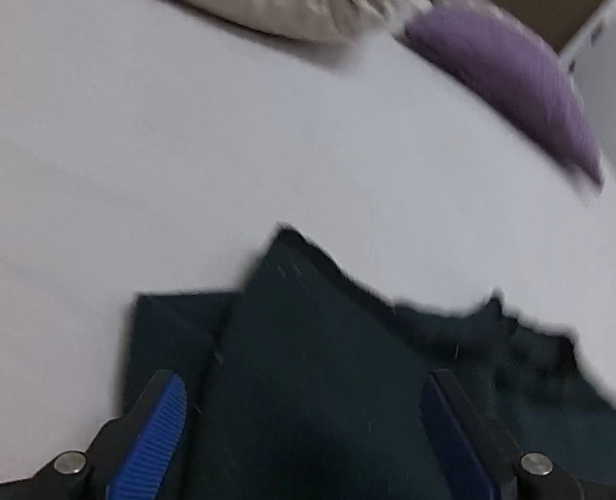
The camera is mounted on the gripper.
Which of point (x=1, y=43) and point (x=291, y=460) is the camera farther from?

Point (x=1, y=43).

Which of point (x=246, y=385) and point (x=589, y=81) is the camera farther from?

Point (x=589, y=81).

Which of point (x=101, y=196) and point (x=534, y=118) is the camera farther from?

Point (x=534, y=118).

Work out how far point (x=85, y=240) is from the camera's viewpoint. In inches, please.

7 in.

